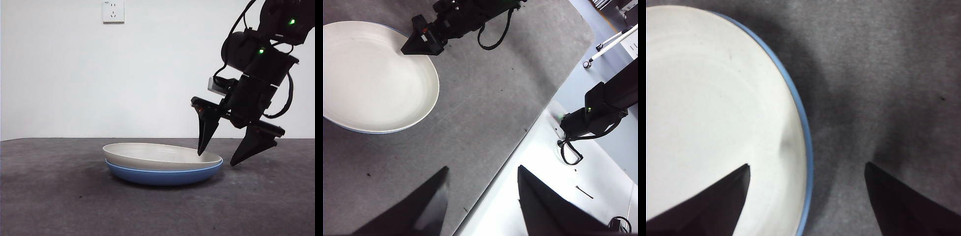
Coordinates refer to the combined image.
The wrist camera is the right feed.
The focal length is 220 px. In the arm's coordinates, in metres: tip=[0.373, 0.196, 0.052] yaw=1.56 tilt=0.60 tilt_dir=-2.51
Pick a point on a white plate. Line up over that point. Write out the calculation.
White plate: pixel (709, 98)
Going straight down, the gripper lands at: (809, 170)
Offset right in the picture ≈ -0.079 m
Offset up in the picture ≈ 0.046 m
Picture right, in the arm's axes = (cos(yaw), sin(yaw)) = (cos(1.56), sin(1.56)) = (0.011, 1.000)
Picture up, in the arm's axes = (-sin(yaw), cos(yaw)) = (-1.000, 0.011)
Move = offset right × picture right + offset up × picture up = -0.079 × (0.011, 1.000) + 0.046 × (-1.000, 0.011) = (-0.047, -0.078) m
New position = tip + move = (0.373, 0.196) + (-0.047, -0.078) = (0.326, 0.118) m
Distance to move = √((-0.047)² + (-0.078)²) = 0.091 m
Lined up already (within 0.02 m)? 0.091 ≥ 0.02, so no
